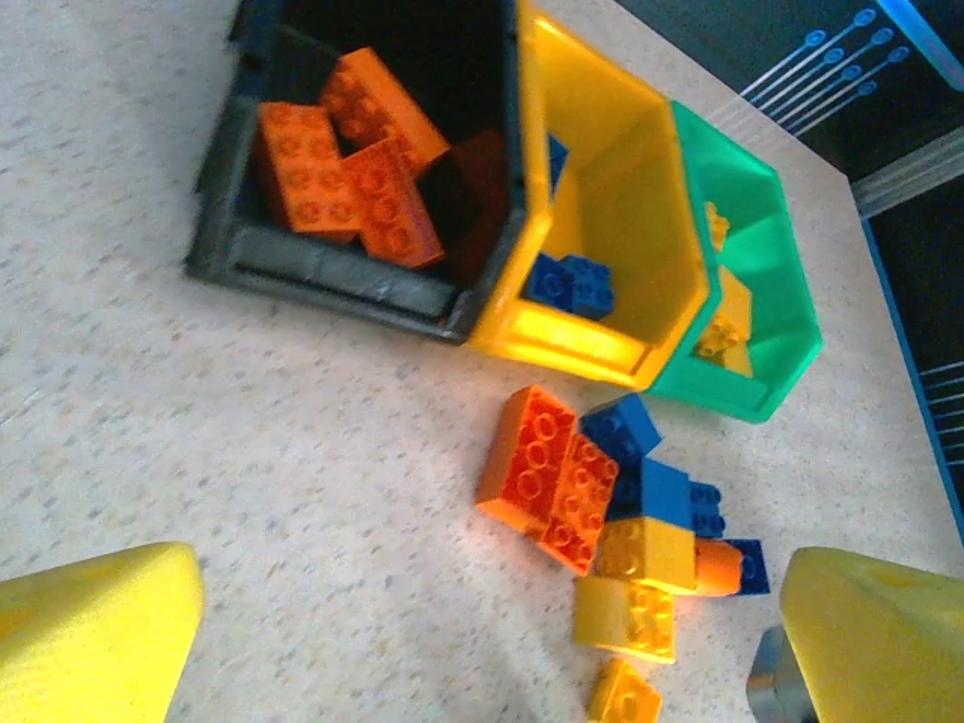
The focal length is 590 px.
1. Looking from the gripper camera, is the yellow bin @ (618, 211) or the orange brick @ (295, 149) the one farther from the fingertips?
yellow bin
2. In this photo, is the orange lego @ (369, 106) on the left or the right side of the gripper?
left
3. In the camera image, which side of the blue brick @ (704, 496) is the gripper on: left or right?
left
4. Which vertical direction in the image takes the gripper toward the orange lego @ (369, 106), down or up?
up
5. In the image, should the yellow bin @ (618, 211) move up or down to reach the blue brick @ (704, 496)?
down
